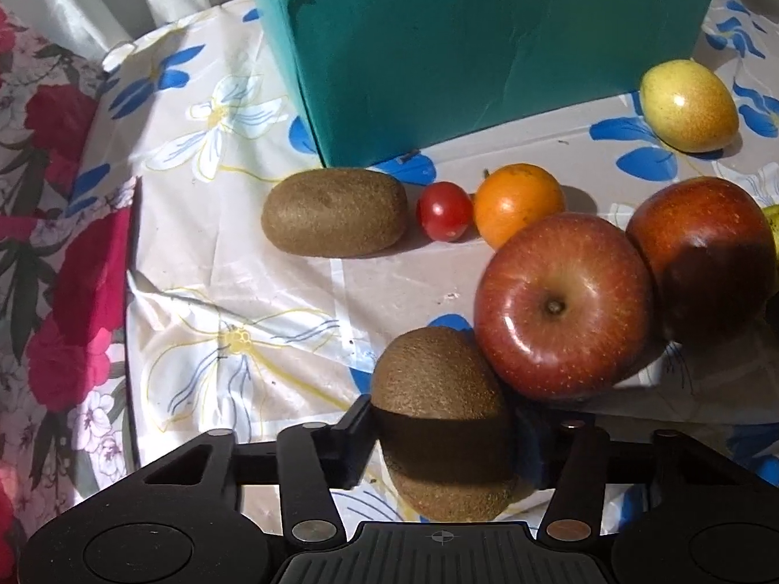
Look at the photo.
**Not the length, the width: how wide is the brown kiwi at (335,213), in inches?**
1.5 in.

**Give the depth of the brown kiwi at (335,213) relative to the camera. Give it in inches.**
6.7 in.

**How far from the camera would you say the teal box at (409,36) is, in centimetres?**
16.4 cm.

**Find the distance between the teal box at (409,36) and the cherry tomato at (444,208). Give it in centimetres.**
8.0 cm.

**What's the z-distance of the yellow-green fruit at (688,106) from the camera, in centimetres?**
19.9 cm.

